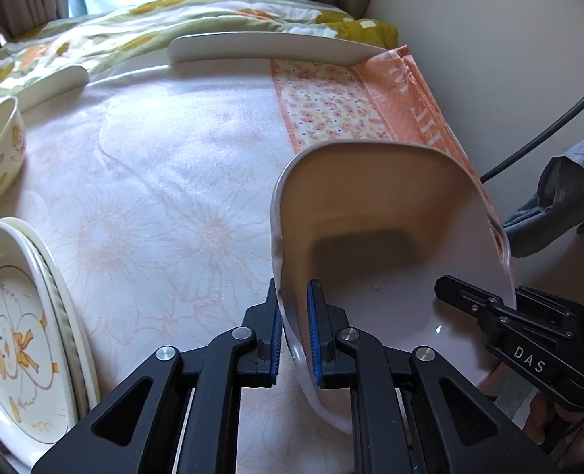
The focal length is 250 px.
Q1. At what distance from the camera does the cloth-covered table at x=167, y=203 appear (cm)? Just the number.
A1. 15.7

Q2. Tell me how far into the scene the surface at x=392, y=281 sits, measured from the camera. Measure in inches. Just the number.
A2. 6.8

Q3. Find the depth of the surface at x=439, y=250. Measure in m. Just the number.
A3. 0.166

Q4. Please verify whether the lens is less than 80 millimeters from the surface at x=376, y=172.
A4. No

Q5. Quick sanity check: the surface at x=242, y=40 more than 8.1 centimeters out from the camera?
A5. Yes

